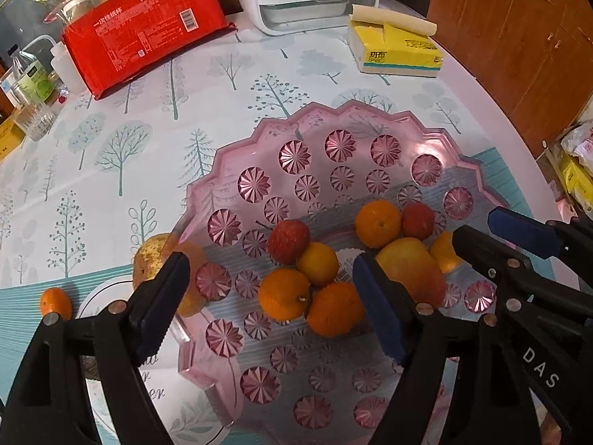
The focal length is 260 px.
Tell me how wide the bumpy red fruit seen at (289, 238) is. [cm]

2.9

